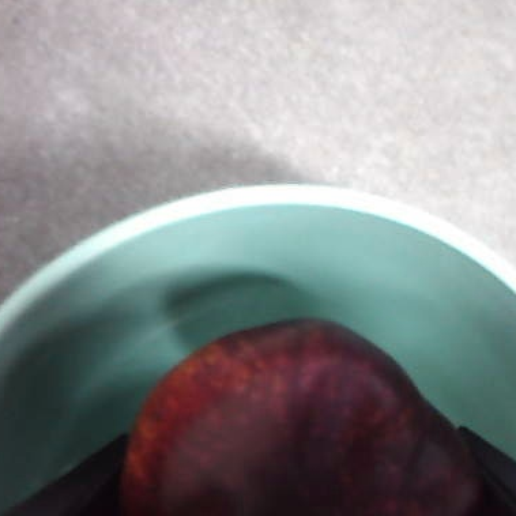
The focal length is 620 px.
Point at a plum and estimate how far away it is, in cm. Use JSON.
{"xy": [297, 489], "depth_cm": 8.5}
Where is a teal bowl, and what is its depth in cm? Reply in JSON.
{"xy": [52, 377], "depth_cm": 11.5}
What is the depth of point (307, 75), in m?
0.161
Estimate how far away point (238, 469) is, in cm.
8.5
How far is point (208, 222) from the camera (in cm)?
10.1
